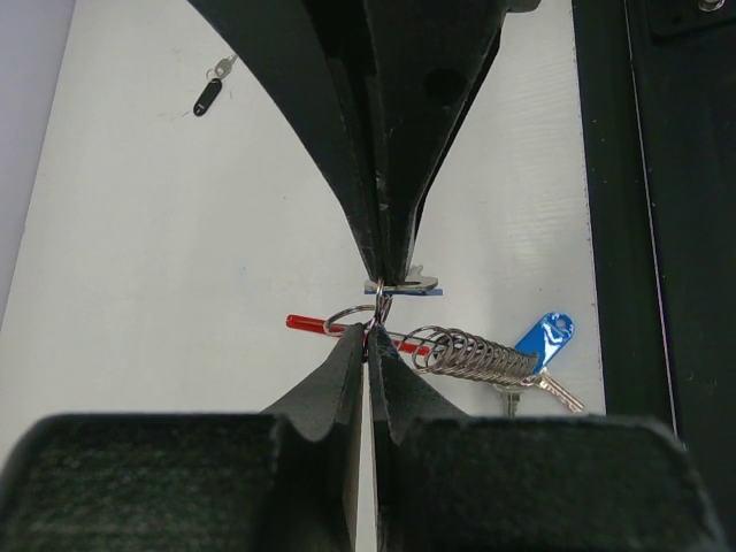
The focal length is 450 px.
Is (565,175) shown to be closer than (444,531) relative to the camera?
No

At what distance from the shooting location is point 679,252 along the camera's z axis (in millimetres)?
280

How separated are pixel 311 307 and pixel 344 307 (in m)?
0.03

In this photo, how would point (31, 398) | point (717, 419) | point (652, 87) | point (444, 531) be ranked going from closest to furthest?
1. point (444, 531)
2. point (717, 419)
3. point (652, 87)
4. point (31, 398)

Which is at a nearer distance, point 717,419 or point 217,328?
point 717,419

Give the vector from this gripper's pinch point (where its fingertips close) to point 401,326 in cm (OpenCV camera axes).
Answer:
(2.6, 1.6, 19.8)

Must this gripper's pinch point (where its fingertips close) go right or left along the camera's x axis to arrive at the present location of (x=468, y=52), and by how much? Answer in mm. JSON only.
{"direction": "right", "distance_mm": 18}

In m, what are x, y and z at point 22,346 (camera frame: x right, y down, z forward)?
(-0.424, 0.077, 0.544)

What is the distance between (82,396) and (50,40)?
541mm

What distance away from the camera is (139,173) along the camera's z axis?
20.82 inches

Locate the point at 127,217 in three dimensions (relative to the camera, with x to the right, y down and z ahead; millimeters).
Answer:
(-282, -76, 519)

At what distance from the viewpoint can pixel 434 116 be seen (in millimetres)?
88

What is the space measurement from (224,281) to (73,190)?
30.9 centimetres

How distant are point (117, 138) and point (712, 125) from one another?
24.06 inches

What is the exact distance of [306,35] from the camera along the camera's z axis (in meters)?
0.08

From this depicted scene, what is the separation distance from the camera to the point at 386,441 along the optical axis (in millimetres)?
41

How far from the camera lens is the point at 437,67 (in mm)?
78

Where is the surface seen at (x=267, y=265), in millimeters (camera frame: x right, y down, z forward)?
(-95, -17, 417)

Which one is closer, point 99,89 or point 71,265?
point 71,265

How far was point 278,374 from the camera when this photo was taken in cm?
38.4

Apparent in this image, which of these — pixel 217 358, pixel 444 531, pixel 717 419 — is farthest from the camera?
pixel 217 358

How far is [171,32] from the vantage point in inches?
22.36

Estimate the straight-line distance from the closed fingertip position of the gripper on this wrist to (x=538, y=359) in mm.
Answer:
182

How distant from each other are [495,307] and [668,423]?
0.407 feet

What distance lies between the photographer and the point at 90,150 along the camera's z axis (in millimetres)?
584

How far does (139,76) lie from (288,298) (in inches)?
15.78

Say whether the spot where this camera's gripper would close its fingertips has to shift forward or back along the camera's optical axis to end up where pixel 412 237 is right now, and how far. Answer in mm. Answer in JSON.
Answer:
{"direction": "back", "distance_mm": 20}
